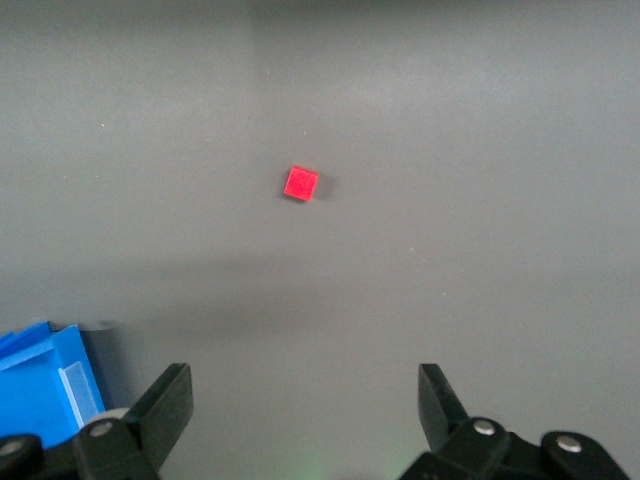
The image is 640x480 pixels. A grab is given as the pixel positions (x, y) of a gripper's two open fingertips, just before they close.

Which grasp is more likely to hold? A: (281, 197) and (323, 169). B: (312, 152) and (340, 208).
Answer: A

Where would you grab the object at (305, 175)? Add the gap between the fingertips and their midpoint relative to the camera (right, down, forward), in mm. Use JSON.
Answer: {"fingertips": [[282, 175], [321, 190]], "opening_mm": 57, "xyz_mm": [-28, -79, 525]}

